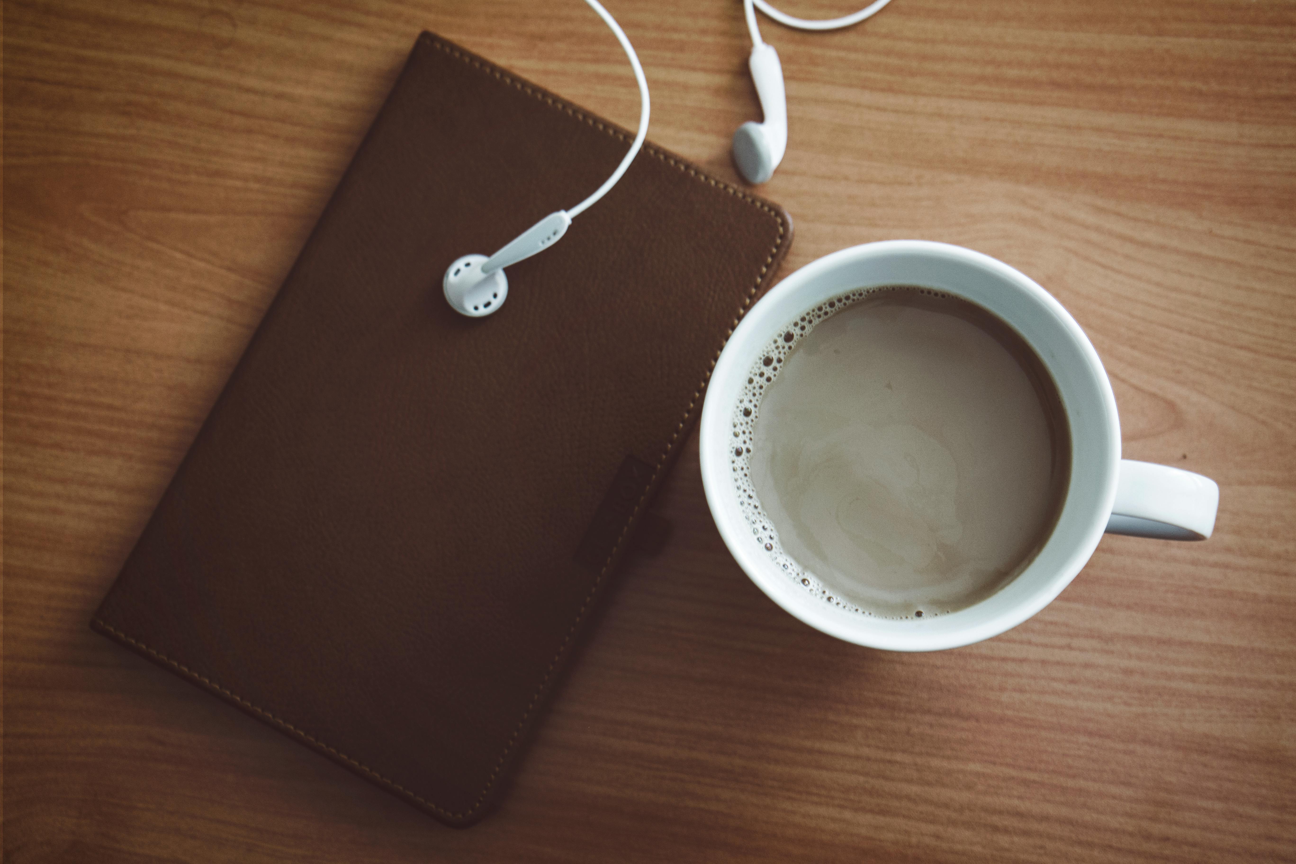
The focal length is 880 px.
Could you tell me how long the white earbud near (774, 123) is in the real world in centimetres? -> Approx. 4.0 cm
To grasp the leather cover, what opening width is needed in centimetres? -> Approx. 11.8 cm
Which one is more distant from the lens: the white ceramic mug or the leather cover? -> The leather cover
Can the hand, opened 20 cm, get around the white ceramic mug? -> Yep
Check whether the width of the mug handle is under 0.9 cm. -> Nope
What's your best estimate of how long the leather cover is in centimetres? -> Approx. 19.4 cm
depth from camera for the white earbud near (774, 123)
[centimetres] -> Approx. 25.1 cm
